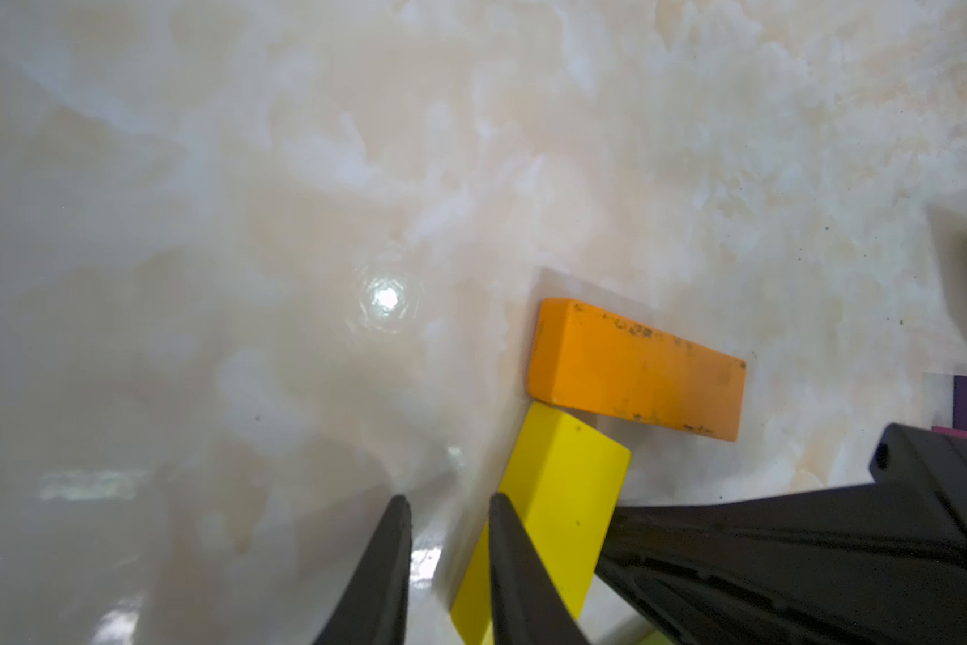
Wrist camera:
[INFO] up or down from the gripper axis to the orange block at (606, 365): up
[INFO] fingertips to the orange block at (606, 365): 2.3 inches
